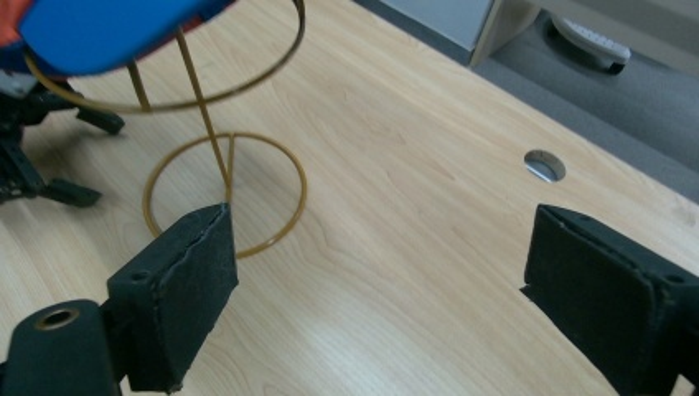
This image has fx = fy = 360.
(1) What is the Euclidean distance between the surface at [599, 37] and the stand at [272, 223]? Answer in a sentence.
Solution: Taking depth into account, the surface at [599, 37] and the stand at [272, 223] are 1820 mm apart.
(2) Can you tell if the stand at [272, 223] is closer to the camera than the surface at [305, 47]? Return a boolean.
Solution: True
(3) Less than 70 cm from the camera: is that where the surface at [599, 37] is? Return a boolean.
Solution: False
